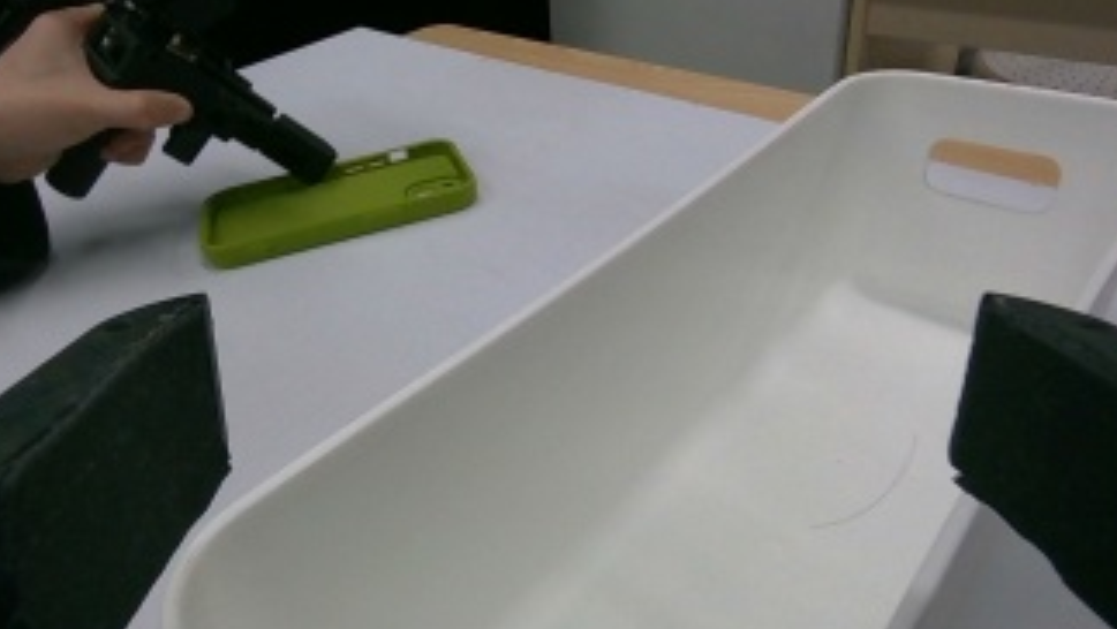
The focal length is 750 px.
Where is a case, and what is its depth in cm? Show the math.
Position in the image: (340, 202)
Endpoints: (202, 236), (467, 170)
Size in the image = √((467 - 202)² + (236 - 170)²) = 273 px
True size ≈ 15.2 cm
Distance = focal length × true size / size in the image = 750 × 15.2 / 273 = 41.8 cm
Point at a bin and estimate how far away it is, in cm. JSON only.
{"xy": [997, 98], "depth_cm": 24.7}
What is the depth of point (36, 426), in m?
0.06
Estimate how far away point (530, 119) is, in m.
0.51
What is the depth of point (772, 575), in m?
0.21
